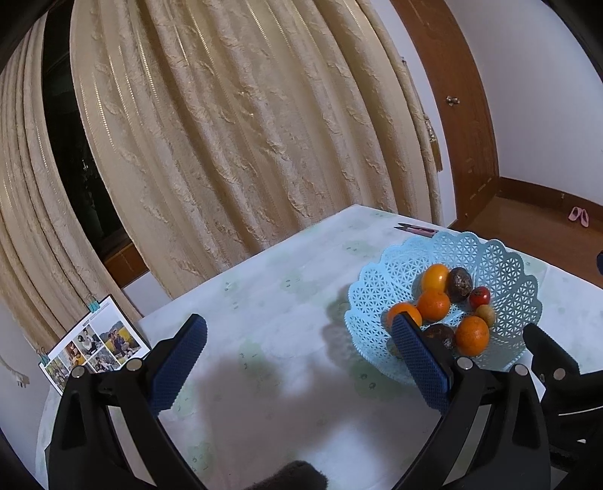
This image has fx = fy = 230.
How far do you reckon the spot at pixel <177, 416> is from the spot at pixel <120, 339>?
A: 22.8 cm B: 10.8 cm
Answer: A
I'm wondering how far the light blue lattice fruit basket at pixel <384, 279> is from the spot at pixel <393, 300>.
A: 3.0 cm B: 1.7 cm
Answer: A
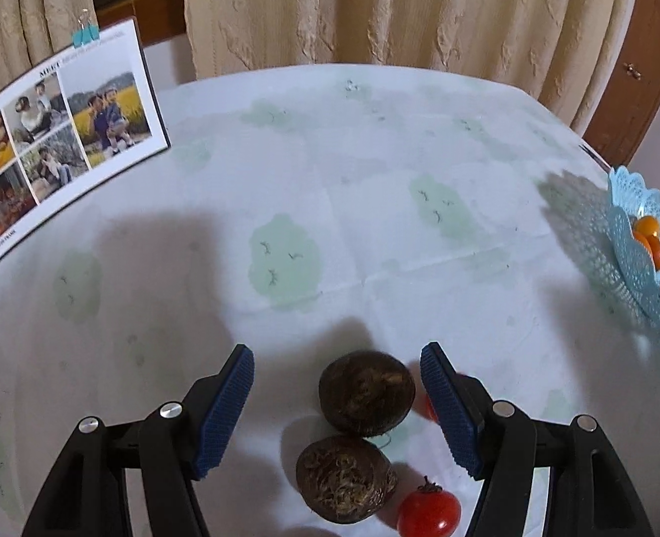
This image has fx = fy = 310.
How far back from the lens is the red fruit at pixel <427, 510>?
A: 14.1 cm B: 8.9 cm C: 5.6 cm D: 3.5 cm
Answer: B
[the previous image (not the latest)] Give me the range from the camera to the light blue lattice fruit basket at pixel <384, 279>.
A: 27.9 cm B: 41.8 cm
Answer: A
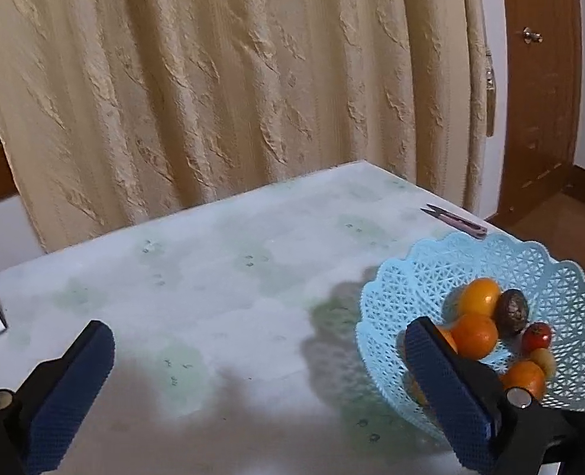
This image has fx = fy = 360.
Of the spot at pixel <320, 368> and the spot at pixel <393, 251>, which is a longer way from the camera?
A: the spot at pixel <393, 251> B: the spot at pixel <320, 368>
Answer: A
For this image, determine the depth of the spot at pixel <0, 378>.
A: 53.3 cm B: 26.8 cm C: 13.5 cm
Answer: B
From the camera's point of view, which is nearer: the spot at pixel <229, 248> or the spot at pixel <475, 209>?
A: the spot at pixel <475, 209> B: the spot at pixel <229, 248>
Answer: B
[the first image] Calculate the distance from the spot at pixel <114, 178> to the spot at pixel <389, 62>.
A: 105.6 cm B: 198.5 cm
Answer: A
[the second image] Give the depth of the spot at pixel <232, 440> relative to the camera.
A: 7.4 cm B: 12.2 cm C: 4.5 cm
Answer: B
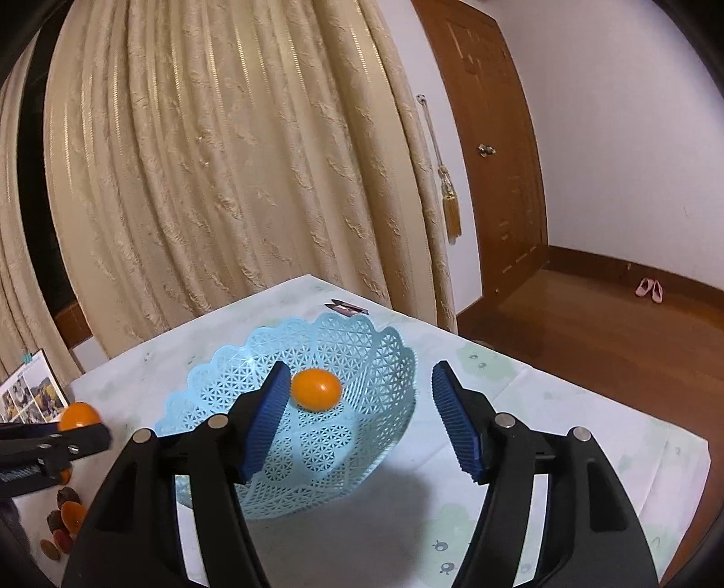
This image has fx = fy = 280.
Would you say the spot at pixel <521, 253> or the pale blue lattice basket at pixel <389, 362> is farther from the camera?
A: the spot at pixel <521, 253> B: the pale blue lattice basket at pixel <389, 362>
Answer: A
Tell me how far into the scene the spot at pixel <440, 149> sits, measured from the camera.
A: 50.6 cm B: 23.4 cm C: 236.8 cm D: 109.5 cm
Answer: D
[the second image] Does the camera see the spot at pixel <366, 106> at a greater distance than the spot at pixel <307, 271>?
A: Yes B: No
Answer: A
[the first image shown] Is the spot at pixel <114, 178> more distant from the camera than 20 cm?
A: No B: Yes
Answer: B
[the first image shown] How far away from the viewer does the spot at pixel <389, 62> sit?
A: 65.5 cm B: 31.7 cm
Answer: A
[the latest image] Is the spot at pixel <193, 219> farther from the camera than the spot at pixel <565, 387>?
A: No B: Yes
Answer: B
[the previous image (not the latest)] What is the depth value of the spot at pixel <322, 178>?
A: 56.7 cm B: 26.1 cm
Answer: A
